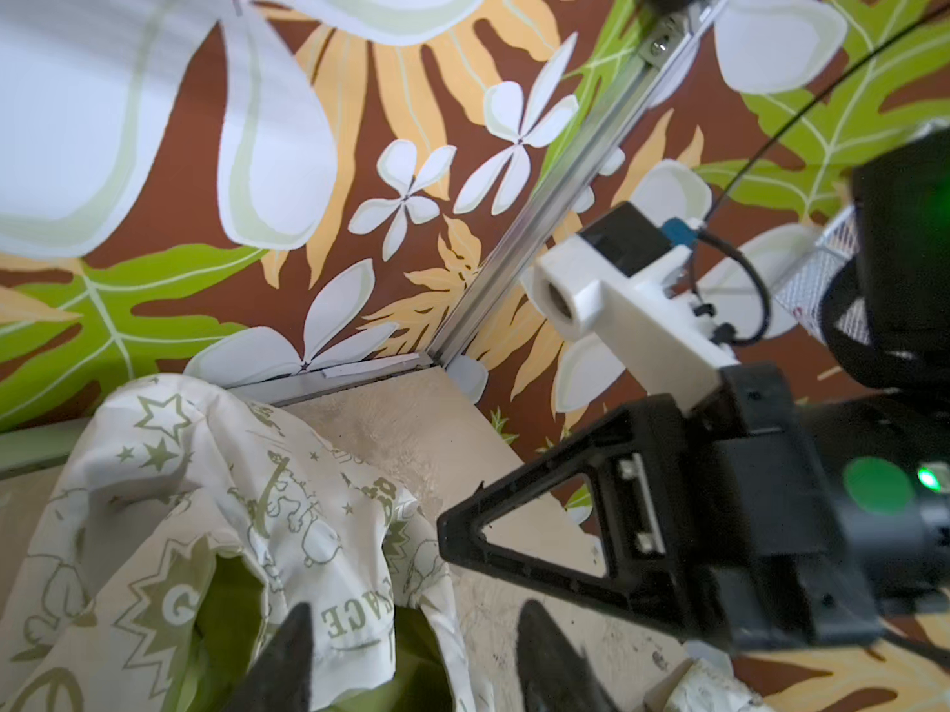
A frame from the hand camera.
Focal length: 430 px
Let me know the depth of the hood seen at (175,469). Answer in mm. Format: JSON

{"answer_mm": 191}

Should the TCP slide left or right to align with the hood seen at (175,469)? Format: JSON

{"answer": "left"}

